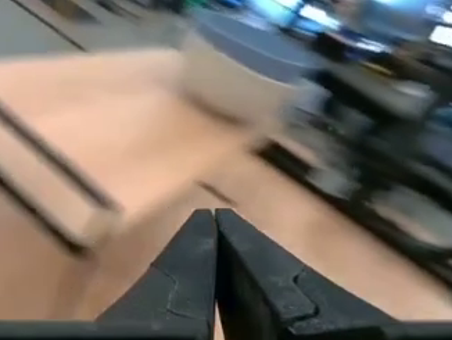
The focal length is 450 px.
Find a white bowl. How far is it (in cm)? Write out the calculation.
Position in the image: (247, 64)
Edge pixels: (184, 38), (292, 99)
Apparent size = √((292 − 184)² + (99 − 38)²) = 124 px
Real size ≈ 13.5 cm
Depth = focal length × real size / apparent size = 450 × 13.5 / 124 = 49.0 cm
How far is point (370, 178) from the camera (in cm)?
81.2
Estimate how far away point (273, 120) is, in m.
0.528
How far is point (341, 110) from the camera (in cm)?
114.9
